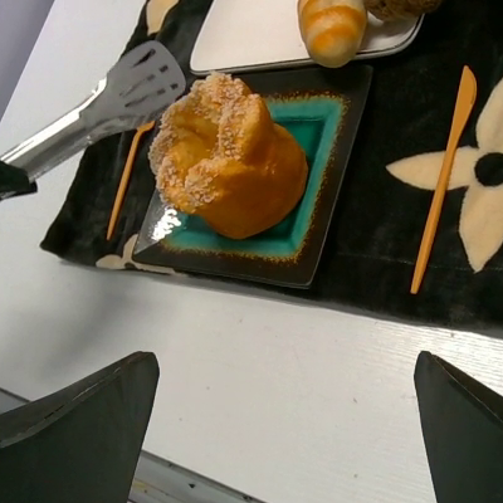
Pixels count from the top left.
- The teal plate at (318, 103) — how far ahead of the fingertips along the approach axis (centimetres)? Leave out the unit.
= 34.4
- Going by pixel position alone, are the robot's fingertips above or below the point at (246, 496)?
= Above.
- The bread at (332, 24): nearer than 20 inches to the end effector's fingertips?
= Yes.
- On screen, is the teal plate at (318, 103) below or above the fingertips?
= Above.
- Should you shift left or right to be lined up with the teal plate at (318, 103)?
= right
